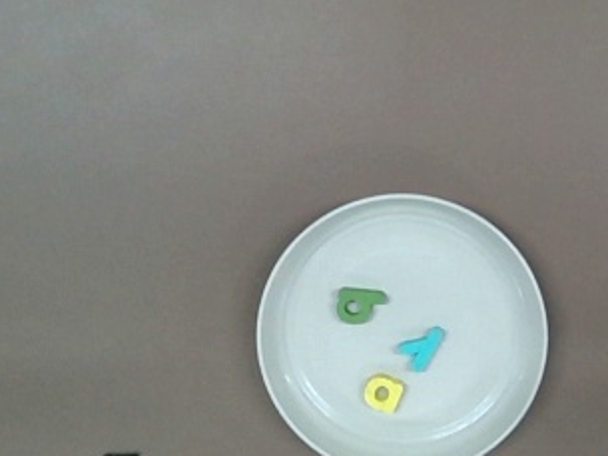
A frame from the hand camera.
Question: Please tell me the depth of the point at (74, 247) as seen from the camera. Use centimeters. No need to be exact. Tell me briefly.
Answer: Approximately 59 centimetres.

Question: Quick one: depth of the point at (98, 259), in centimeters? No need to be exact. Tell me briefly.
Answer: That's 58 centimetres.

Question: From where this photo was taken, how far away is the point at (102, 385), in centimeters? No need to be exact. Tell me briefly.
Answer: Roughly 60 centimetres.

Question: If I'm looking through this camera, how far away is the point at (270, 341), in centimeters? No need to be exact. Tell me briefly.
Answer: It's about 55 centimetres away.

Question: camera to the point at (290, 116) distance pls
Use centimeters. No need to be exact. Tell me briefly.
Answer: Depth: 54 centimetres.

Question: For this image, determine the depth of the point at (298, 397). Use centimeters. No need to be exact. Tell me briefly.
Answer: Roughly 56 centimetres.

